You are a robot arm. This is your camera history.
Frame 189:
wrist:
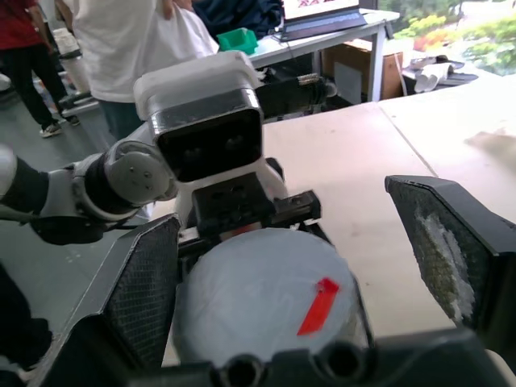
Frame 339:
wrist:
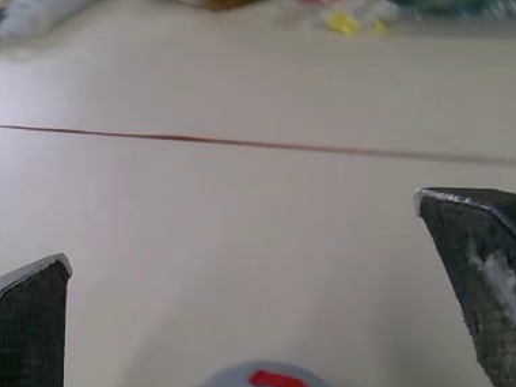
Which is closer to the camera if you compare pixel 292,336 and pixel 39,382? Pixel 39,382.
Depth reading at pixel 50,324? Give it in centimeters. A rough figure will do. About 9 centimeters.
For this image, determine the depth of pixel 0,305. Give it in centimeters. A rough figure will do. About 7 centimeters.
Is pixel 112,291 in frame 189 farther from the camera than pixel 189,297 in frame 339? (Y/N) N.
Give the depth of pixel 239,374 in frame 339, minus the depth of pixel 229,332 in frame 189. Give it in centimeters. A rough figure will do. 5 centimeters.
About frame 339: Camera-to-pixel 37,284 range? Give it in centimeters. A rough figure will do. About 9 centimeters.
